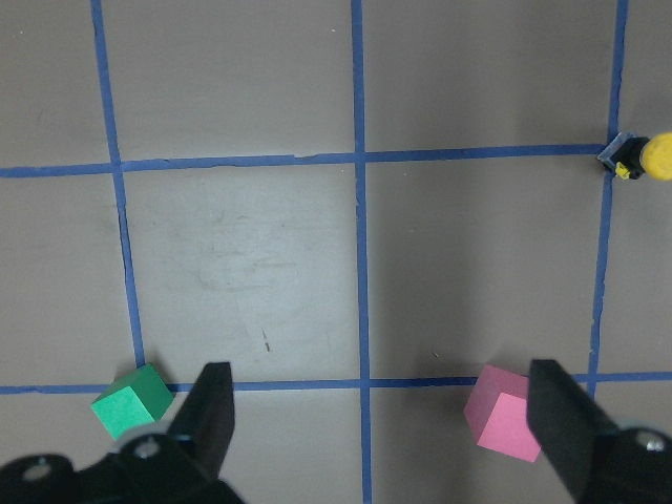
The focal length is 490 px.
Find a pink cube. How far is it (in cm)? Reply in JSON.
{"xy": [496, 412], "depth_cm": 46.2}
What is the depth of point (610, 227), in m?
0.483
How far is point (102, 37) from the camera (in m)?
0.454
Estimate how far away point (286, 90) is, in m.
0.461
